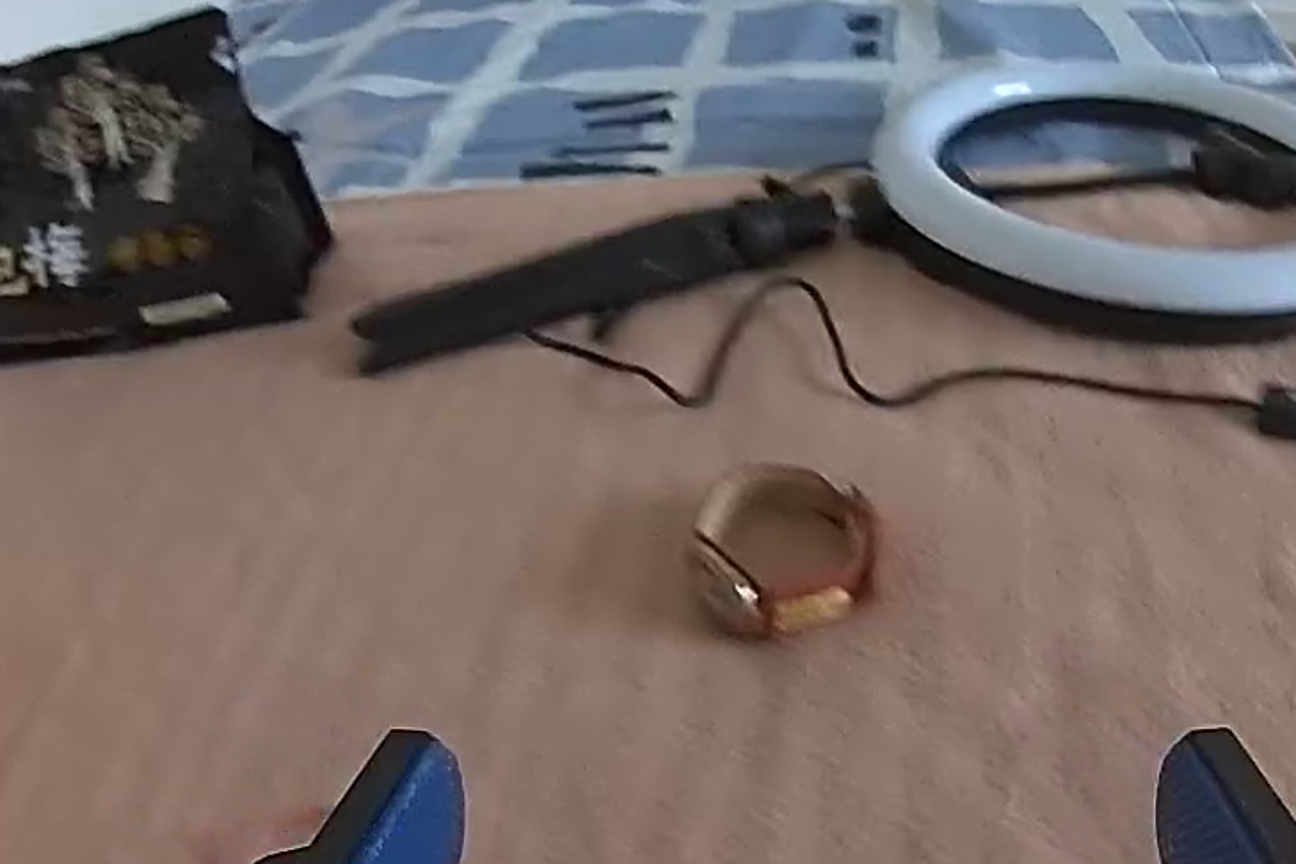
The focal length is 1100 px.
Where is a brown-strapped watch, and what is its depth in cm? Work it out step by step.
Position in the image: (758, 573)
Edges: (690, 552), (875, 552)
Apparent size = 875 - 690 = 185 px
True size ≈ 5.4 cm
Distance from the camera = focal length * true size / apparent size = 1100 * 5.4 / 185 = 32.1 cm
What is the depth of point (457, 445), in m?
0.390
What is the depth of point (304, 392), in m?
0.424
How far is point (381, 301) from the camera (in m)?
0.467
